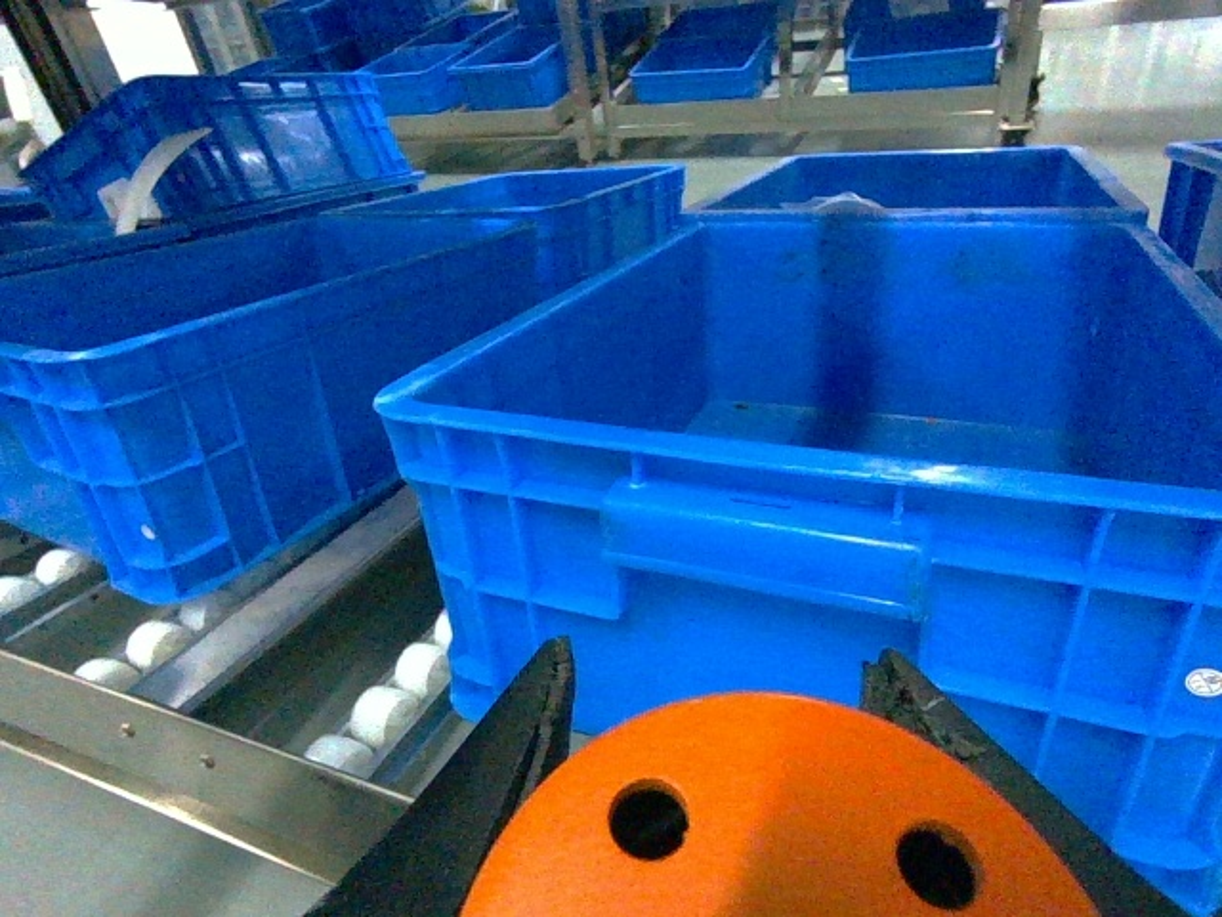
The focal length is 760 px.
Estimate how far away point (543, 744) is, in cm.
7.0
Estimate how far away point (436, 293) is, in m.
0.63
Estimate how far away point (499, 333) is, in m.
0.39
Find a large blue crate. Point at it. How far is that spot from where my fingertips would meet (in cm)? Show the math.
Where the fingertips would meet: pixel (690, 645), depth ≈ 10.1 cm
Large blue crate: pixel (1051, 182), depth ≈ 92.5 cm
Ahead = object depth − fingertip depth = 92.5 − 10.1 = 82.4 cm
Right of the fingertips ≈ 51.6 cm
Down from the fingertips ≈ -38.0 cm
Straight-line distance = √(ahead² + right² + down²) = √(82.4² + 51.6² + (-38.0)²) = 104.4 cm
